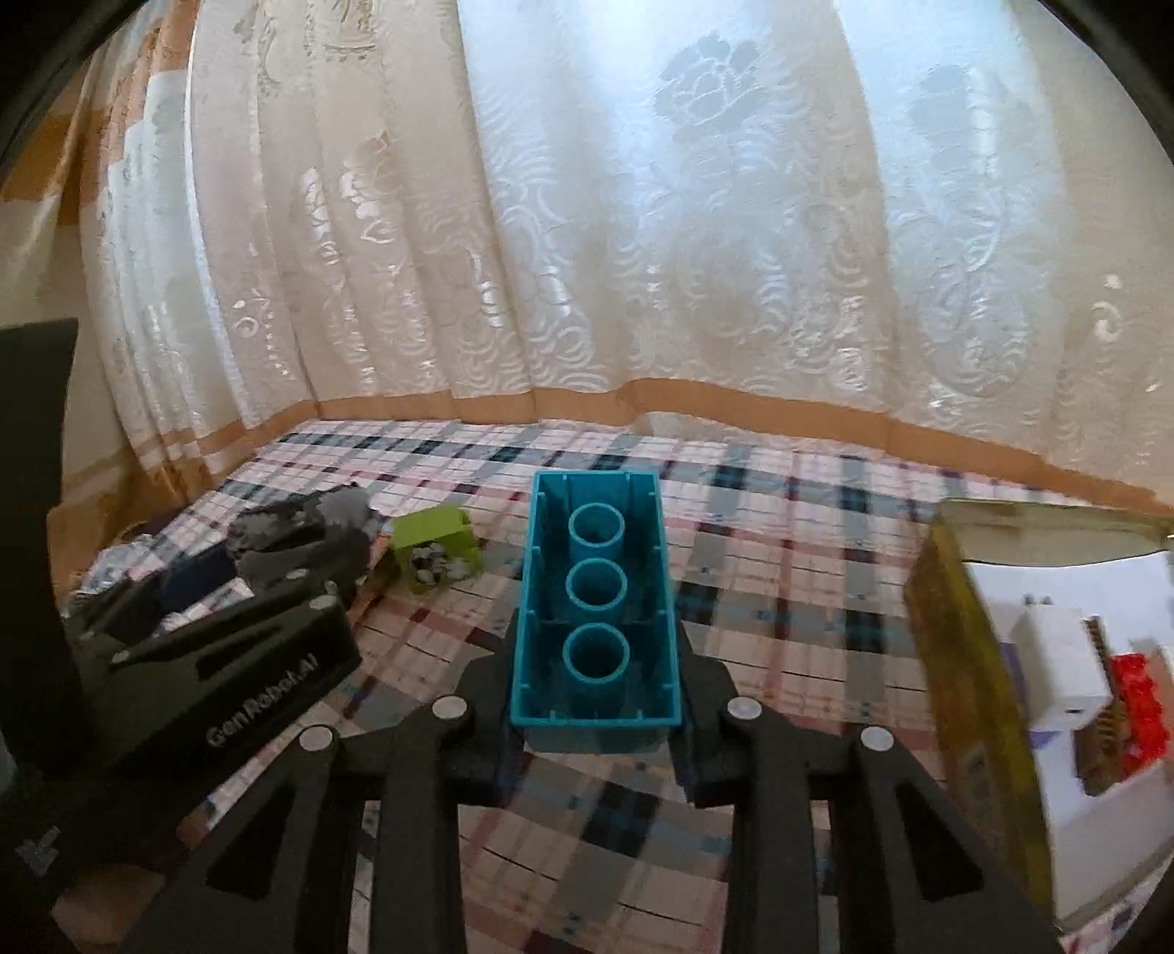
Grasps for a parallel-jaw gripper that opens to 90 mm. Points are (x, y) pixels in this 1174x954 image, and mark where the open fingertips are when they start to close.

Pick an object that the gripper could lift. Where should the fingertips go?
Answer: [[378, 602], [492, 518]]

